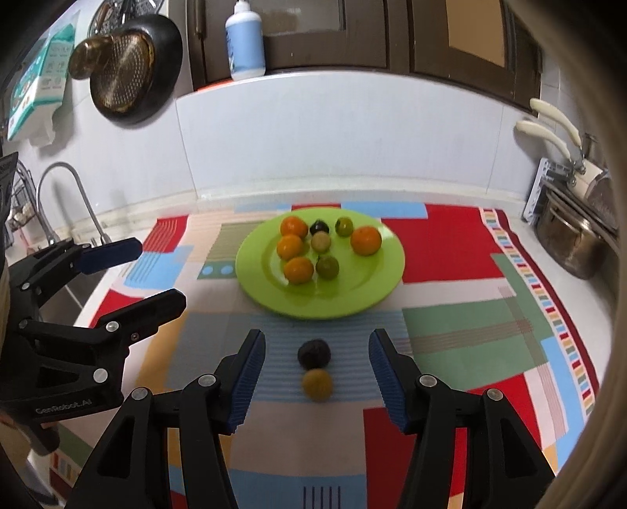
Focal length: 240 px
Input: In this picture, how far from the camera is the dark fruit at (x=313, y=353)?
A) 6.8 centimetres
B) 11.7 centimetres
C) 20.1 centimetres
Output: C
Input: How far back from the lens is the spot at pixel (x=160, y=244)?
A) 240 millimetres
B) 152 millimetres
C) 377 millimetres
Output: C
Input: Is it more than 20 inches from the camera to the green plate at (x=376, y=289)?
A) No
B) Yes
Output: A
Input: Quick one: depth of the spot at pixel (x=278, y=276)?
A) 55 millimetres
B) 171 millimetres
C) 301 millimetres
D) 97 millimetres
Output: C
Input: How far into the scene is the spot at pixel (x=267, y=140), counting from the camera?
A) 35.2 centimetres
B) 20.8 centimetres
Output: A
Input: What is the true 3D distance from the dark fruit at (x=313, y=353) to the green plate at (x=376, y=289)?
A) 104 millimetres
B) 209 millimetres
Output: A
